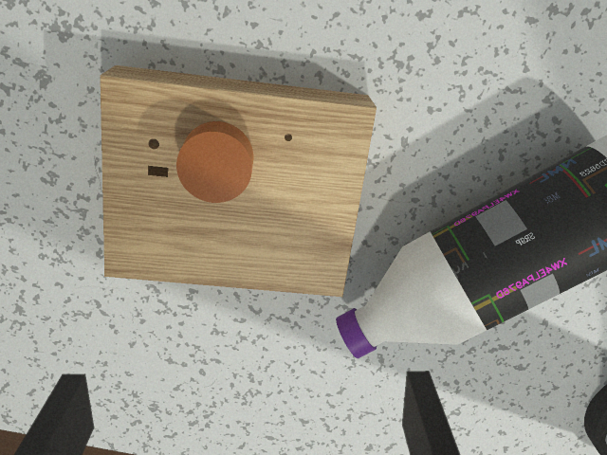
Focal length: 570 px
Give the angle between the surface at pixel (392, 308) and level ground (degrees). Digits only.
50
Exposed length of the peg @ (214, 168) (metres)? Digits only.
0.021
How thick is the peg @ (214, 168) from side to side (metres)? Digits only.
0.040
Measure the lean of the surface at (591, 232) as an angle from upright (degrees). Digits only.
73
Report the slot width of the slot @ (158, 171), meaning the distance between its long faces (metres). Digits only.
0.006
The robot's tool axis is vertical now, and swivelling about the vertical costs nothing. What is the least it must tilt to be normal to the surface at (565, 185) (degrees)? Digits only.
67
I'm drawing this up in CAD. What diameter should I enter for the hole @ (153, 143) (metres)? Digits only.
0.006
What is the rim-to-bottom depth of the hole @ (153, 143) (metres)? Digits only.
0.007
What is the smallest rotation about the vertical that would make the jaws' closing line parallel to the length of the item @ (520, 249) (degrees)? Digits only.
32
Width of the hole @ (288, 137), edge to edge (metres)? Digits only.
0.004
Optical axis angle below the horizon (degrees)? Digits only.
65
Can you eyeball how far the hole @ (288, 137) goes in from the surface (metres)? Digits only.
0.004
